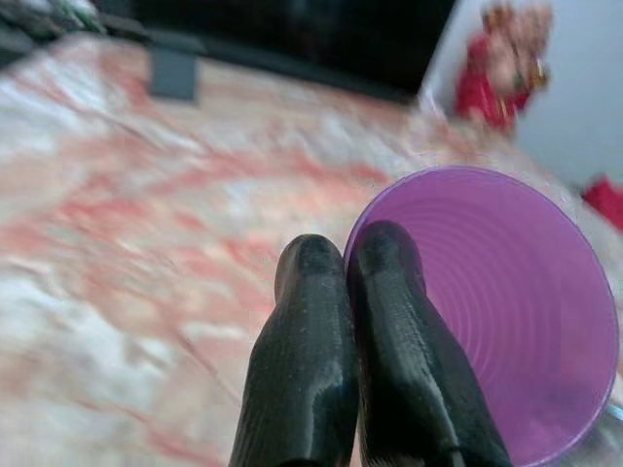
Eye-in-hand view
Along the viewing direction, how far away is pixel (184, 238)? 13.0 inches
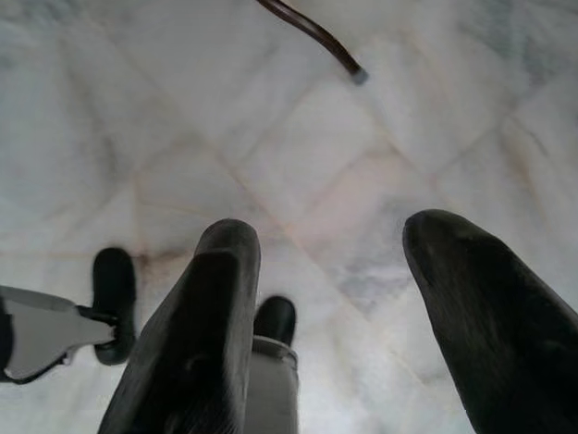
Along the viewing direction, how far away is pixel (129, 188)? 26.3 inches
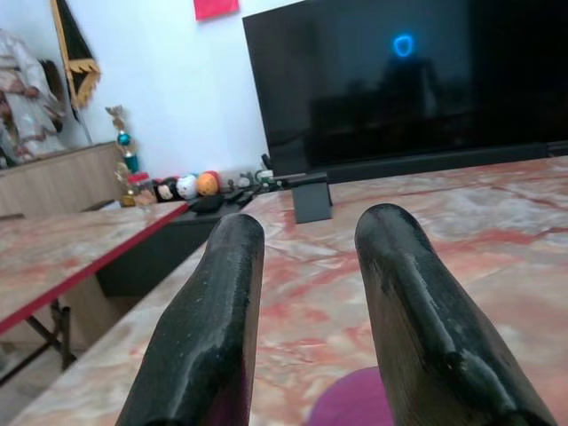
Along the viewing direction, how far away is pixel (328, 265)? 18.7 inches
